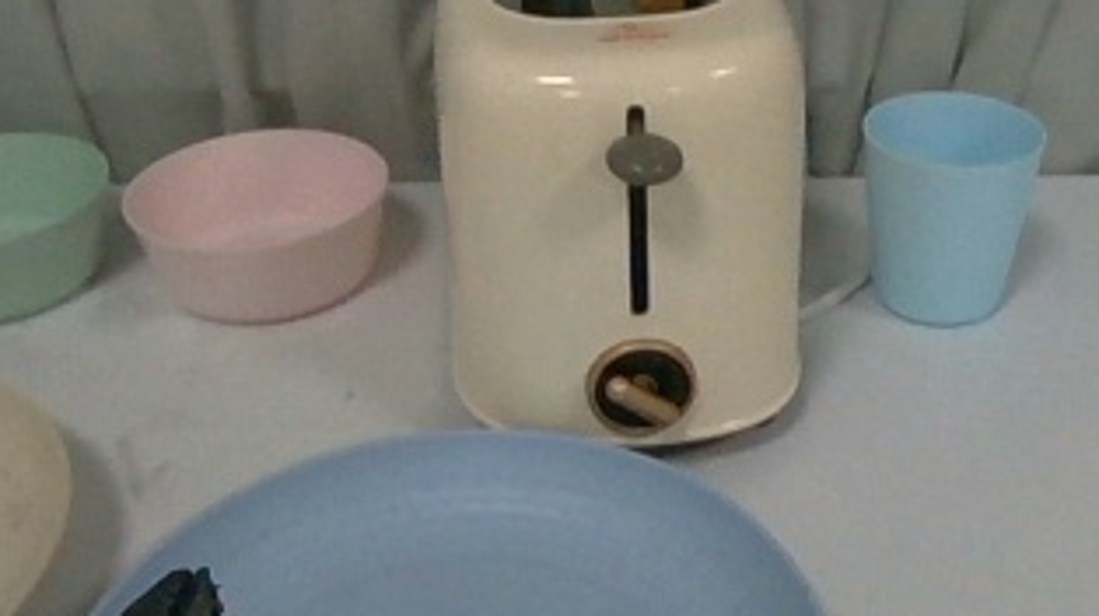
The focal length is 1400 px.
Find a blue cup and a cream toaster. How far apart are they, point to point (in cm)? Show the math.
Blue cup: at (936, 267), depth ≈ 60.0 cm
Cream toaster: at (624, 145), depth ≈ 45.4 cm
Offset in the image plane ≈ 14.1 cm
Depth offset = 60.0 - 45.4 = 14.6 cm
Total distance = √(offset in the image plane² + depth offset²) = √(14.1² + 14.6²) = 20.3 cm
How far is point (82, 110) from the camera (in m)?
0.71
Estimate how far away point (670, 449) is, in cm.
54.4
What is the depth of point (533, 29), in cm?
47.9
